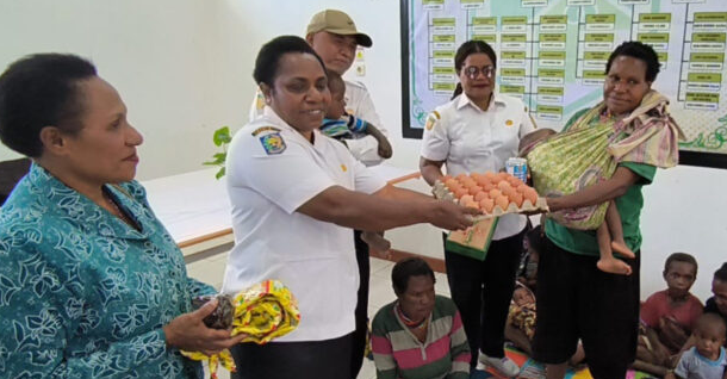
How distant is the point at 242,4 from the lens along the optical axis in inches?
194

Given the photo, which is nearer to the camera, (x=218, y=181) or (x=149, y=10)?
(x=218, y=181)

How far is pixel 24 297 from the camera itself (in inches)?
35.4

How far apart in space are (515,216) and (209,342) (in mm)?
1721

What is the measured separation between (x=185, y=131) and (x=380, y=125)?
9.77ft

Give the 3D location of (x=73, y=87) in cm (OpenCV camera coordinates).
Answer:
(-53, -19, 99)

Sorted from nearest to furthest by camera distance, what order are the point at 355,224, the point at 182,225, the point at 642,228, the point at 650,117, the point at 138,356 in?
the point at 138,356 < the point at 355,224 < the point at 650,117 < the point at 182,225 < the point at 642,228

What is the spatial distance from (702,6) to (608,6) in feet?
1.55

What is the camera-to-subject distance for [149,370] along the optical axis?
1.04 meters

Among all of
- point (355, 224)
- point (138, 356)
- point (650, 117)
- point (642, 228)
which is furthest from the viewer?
point (642, 228)

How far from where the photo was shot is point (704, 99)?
3.05 meters

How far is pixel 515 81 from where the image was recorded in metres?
3.67

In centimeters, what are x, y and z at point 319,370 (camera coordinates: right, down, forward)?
(-11, 47, 143)

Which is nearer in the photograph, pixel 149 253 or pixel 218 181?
pixel 149 253

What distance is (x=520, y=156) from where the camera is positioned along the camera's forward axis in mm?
2318

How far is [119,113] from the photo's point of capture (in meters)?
1.07

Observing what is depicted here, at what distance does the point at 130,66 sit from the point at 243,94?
1.00m

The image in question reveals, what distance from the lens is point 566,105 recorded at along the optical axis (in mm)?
3506

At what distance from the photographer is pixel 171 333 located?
106cm

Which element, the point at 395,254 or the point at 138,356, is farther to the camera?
the point at 395,254

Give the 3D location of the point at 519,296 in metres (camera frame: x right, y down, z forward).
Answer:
(0.91, 0.63, 3.25)

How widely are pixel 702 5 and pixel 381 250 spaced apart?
7.63 ft

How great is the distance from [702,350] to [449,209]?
1806 mm
